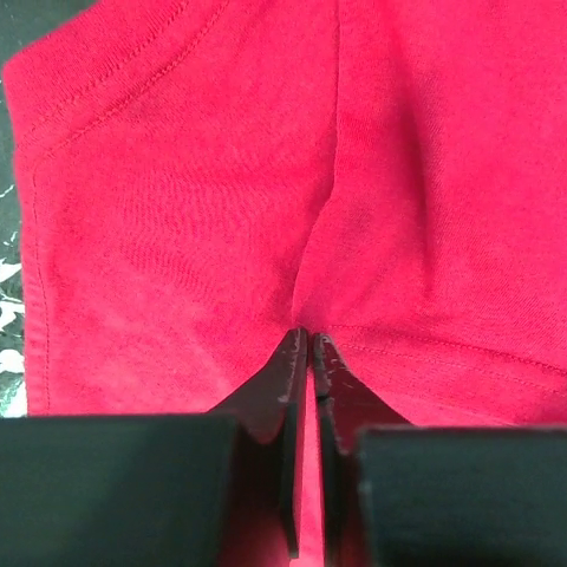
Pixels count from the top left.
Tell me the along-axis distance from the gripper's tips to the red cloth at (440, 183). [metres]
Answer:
The red cloth at (440, 183) is 0.032 metres ahead.
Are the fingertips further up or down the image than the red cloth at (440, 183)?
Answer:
In the image, the fingertips appear further down.
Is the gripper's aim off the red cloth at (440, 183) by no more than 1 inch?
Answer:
No
